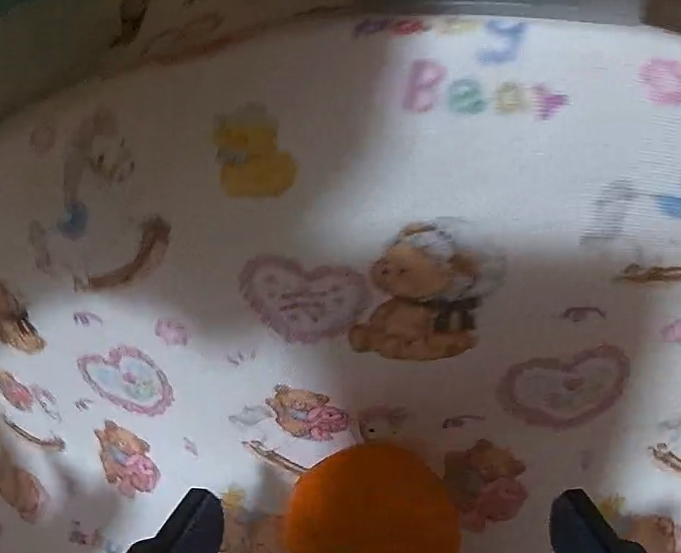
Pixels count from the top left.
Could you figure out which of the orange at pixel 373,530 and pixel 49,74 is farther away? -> Pixel 49,74
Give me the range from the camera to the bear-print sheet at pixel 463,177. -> 8.0 centimetres
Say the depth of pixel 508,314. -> 9.6 centimetres
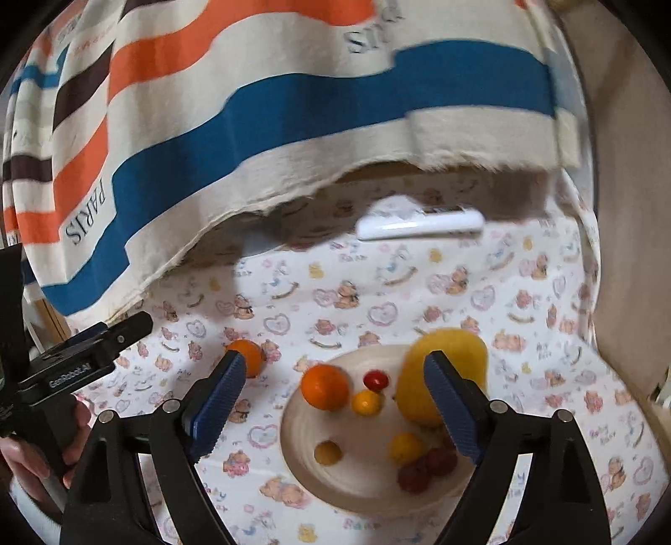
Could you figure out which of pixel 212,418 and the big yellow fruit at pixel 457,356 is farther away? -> The big yellow fruit at pixel 457,356
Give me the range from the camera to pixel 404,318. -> 30.2 centimetres
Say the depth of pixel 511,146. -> 15.5 centimetres
